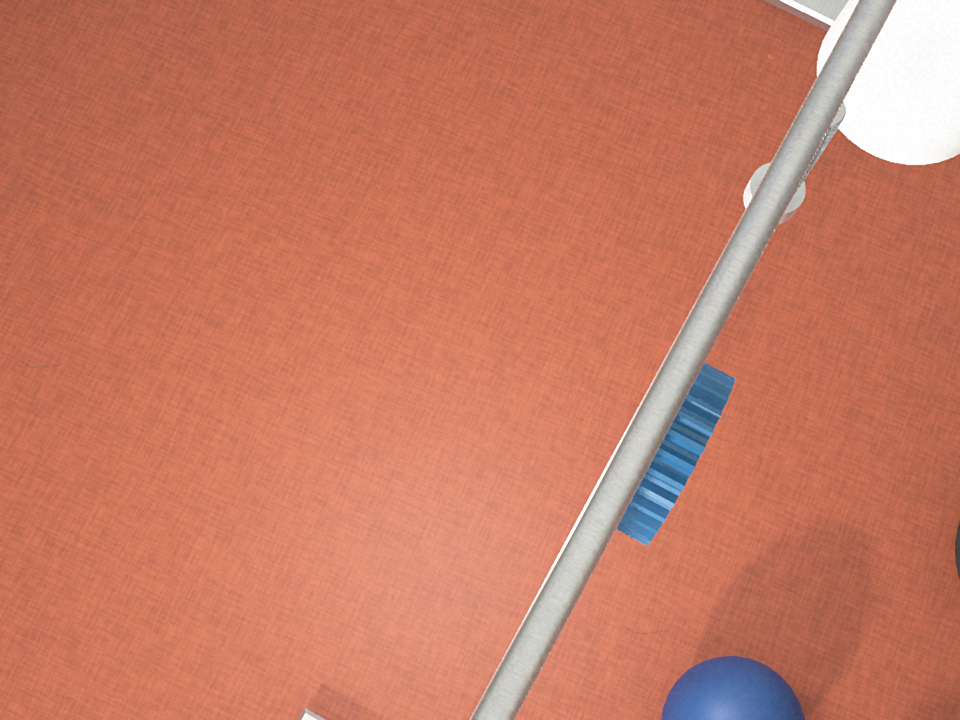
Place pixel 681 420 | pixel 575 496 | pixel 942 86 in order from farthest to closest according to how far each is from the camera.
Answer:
1. pixel 575 496
2. pixel 942 86
3. pixel 681 420

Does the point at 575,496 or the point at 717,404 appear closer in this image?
the point at 717,404

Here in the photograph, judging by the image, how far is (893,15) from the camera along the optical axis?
1.394 ft

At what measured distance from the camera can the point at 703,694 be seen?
63.1 cm

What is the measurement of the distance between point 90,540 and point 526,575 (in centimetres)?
24.5

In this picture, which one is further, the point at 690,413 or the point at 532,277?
the point at 532,277

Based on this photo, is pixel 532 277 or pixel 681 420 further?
pixel 532 277

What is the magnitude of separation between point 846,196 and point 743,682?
12.13 inches

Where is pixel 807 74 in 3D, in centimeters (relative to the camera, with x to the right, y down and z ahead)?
(20.4, -17.8, 79.0)

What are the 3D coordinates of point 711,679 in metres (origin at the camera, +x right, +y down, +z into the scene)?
(0.116, 0.160, 0.636)

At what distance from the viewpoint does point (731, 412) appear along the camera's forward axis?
733 mm

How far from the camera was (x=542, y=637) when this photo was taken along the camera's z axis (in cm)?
28.0

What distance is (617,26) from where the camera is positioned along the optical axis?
2.615 feet

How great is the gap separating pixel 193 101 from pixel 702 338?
1.819ft

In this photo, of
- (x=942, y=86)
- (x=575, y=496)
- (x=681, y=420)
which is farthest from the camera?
(x=575, y=496)

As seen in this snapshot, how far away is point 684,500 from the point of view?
0.720m

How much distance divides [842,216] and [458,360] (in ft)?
0.815

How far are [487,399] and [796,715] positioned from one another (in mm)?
240

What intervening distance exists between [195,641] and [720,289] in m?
0.480

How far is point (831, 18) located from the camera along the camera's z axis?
787 mm

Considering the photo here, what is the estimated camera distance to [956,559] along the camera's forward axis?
2.319ft

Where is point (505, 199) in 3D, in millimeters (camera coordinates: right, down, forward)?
(15, -97, 766)

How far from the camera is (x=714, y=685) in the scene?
631mm
